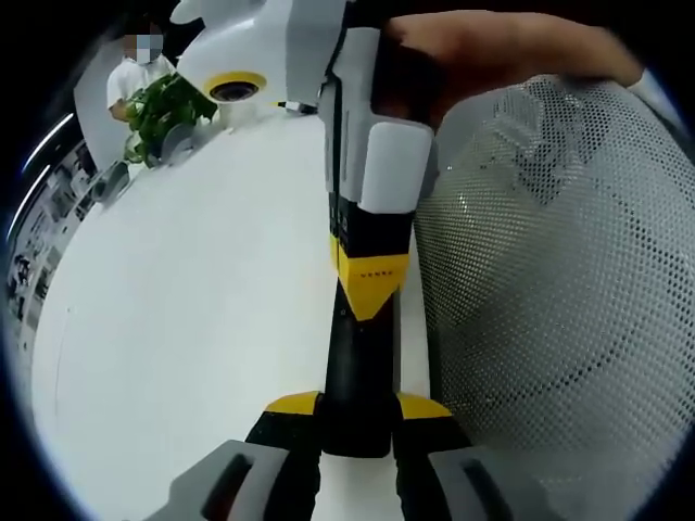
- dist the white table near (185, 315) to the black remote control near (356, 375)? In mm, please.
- About 154 millimetres
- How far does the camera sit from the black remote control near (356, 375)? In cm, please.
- About 10.4 centimetres
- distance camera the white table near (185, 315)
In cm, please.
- About 15.1 centimetres
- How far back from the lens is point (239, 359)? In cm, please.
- About 13.4 centimetres
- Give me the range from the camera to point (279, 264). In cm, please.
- About 17.7 centimetres
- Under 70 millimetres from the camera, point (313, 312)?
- No
